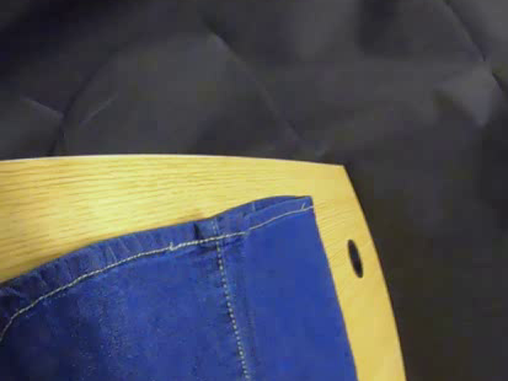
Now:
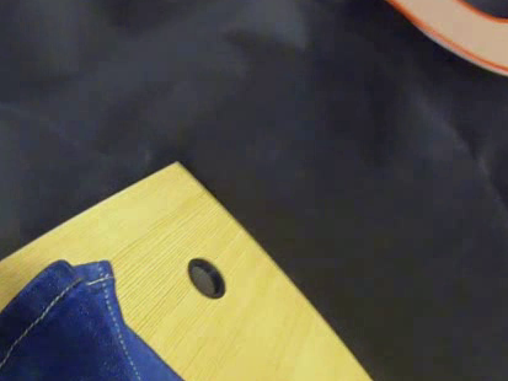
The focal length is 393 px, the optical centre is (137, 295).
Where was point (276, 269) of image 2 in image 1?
[383, 284]
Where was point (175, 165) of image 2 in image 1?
[340, 167]
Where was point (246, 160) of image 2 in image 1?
[403, 186]
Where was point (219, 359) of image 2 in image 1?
[351, 322]
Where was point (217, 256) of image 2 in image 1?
[357, 247]
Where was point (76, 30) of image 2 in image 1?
[329, 32]
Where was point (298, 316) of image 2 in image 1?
[385, 324]
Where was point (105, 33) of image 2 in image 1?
[349, 46]
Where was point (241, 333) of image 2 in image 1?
[361, 312]
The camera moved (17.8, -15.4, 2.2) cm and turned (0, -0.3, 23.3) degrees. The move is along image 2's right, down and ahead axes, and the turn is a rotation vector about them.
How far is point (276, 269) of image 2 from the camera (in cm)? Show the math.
Match in image 1: (383, 284)
Lens distortion: too large to triangulate
Depth ≈ 59.1 cm
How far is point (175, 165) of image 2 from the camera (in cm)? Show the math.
Match in image 1: (340, 167)
Lens distortion: too large to triangulate
Depth ≈ 55.9 cm
